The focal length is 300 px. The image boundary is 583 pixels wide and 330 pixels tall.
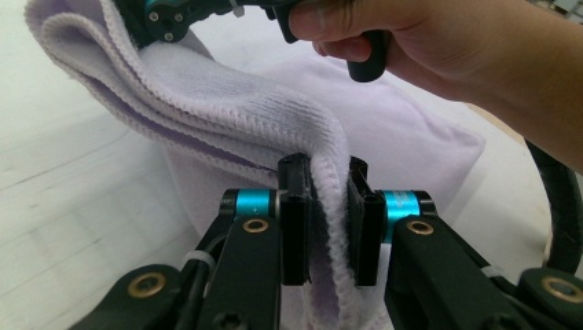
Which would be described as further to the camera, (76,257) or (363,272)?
(76,257)

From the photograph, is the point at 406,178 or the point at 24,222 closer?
the point at 24,222

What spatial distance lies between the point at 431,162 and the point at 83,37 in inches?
10.72

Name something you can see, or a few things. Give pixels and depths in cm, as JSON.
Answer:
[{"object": "towel", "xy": [323, 193], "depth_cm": 8.8}]

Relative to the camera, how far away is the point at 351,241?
84 mm

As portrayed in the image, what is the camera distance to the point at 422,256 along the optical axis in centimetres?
6.0

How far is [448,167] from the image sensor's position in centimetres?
28.1

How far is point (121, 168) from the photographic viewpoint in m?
0.186

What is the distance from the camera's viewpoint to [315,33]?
0.459 ft

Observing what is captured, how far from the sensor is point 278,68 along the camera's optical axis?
0.304 metres

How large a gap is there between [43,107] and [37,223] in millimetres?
88

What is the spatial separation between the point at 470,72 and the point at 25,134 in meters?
0.261

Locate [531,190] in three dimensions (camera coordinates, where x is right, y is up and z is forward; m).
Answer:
(0.243, -0.027, 0.297)

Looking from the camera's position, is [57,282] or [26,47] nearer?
[57,282]

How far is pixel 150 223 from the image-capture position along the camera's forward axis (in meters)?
0.170

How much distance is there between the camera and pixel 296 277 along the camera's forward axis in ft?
0.256

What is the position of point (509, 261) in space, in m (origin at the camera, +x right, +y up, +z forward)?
(0.170, -0.076, 0.229)
